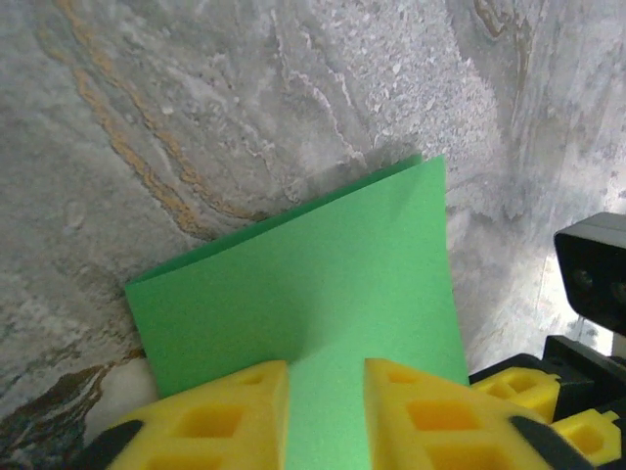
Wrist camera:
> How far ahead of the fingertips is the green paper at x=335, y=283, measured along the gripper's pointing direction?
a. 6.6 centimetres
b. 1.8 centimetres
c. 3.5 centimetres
b
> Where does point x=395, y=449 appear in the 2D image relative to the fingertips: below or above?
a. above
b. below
b
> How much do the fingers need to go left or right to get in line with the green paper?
Right 0.3 centimetres.
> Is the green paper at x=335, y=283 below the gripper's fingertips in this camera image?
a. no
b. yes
a
